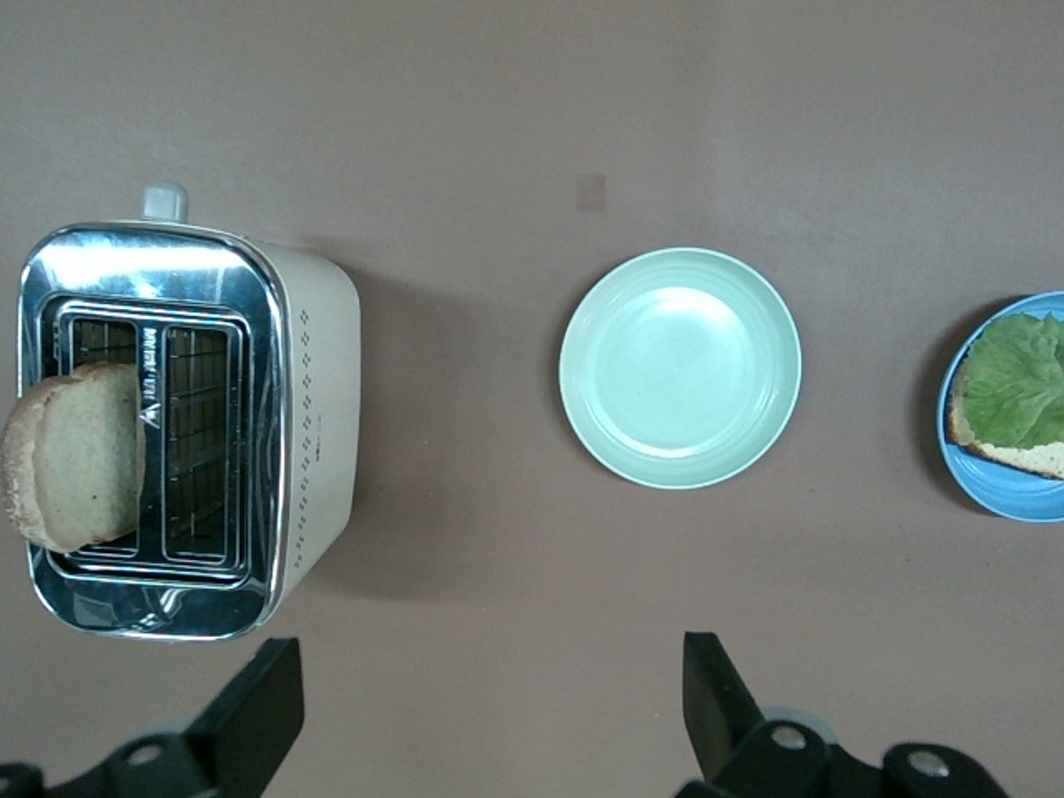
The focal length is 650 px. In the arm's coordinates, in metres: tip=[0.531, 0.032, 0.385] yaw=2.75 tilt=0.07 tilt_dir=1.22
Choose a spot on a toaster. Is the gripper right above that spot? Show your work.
Toaster: pixel (318, 401)
Spot straight below the gripper: (524, 405)
Error right in the picture ≈ -0.132 m
Error up in the picture ≈ 0.027 m
Picture right, in the arm's axes = (cos(yaw), sin(yaw)) = (cos(2.75), sin(2.75)) = (-0.924, 0.382)
Picture up, in the arm's axes = (-sin(yaw), cos(yaw)) = (-0.382, -0.924)
Move = error right × picture right + error up × picture up = -0.132 × (-0.924, 0.382) + 0.027 × (-0.382, -0.924) = (0.112, -0.075) m
Target = tip + move = (0.531, 0.032) + (0.112, -0.075) = (0.643, -0.043) m
Length of the move = √(0.112² + (-0.075)²) = 0.135 m
Lined up (within 0.02 m)? 0.135 ≥ 0.02, so no
